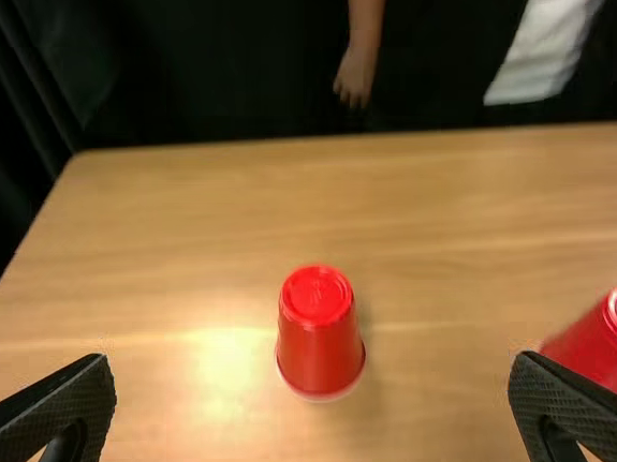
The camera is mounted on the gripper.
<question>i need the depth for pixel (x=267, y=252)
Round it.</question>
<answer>21 inches</answer>
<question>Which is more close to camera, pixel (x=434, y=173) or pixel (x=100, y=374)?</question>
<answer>Pixel (x=100, y=374)</answer>
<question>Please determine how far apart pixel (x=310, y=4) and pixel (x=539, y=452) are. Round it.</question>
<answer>26 inches</answer>
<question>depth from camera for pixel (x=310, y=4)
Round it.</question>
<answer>24 inches</answer>
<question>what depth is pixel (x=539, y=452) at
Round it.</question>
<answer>3 inches</answer>
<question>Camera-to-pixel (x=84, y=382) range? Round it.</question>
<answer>3 inches</answer>
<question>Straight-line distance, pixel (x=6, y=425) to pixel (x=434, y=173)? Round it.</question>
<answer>24 inches</answer>
